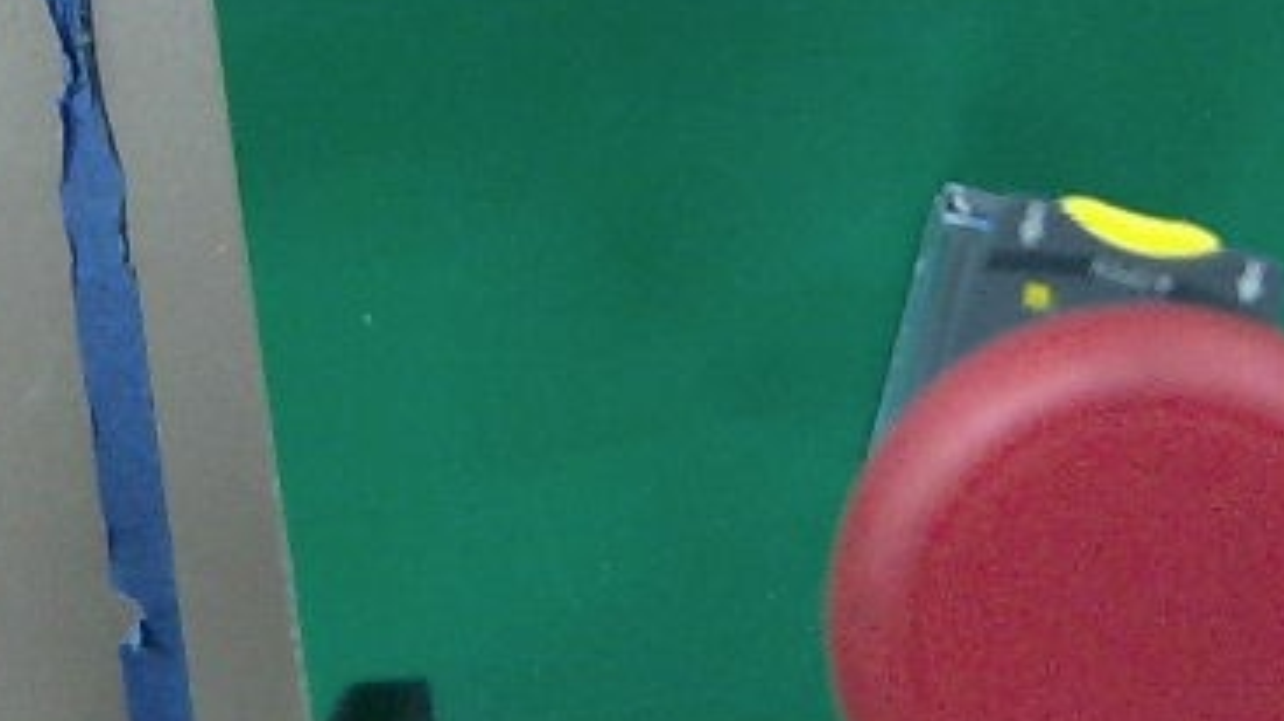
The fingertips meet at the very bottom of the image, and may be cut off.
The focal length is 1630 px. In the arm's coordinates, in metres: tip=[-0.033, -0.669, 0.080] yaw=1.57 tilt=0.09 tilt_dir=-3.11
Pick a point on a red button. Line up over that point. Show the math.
Red button: at (1152, 614)
Going straight down, the gripper lands at: (917, 708)
Offset right in the image ≈ 0.016 m
Offset up in the image ≈ 0.021 m
Image right, in the arm's axes = (cos(yaw), sin(yaw)) = (cos(1.57), sin(1.57)) = (0.001, 1.000)
Image up, in the arm's axes = (-sin(yaw), cos(yaw)) = (-1.000, 0.001)
Move = offset right × image right + offset up × image up = 0.016 × (0.001, 1.000) + 0.021 × (-1.000, 0.001) = (-0.021, 0.016) m
New position = tip + move = (-0.033, -0.669) + (-0.021, 0.016) = (-0.054, -0.653) m
Distance to move = √((-0.021)² + 0.016²) = 0.026 m
Lined up before moving (within 0.02 m)? 0.026 ≥ 0.02, so no
